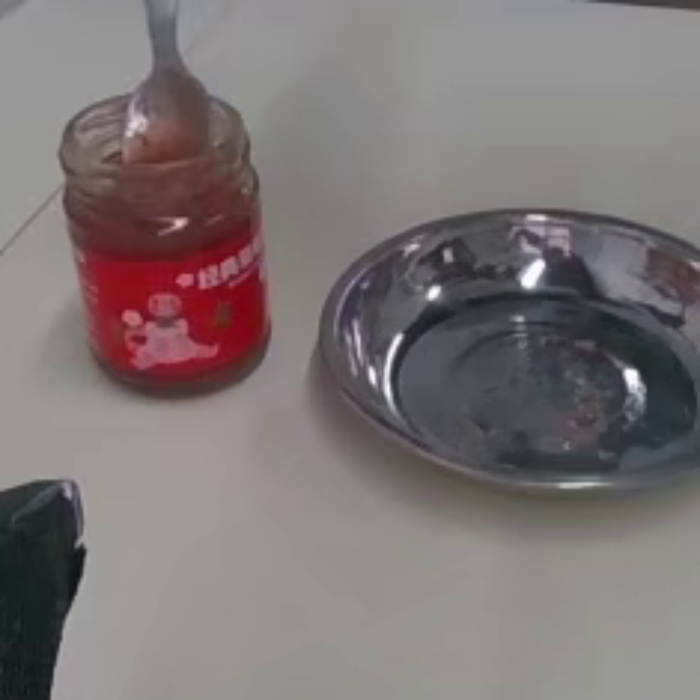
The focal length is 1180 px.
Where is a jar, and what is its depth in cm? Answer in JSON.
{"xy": [168, 242], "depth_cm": 32.9}
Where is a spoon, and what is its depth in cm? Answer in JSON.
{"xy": [168, 114], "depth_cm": 33.2}
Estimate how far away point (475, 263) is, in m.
0.395
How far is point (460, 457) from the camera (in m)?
0.323
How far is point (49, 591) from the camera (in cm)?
9.5
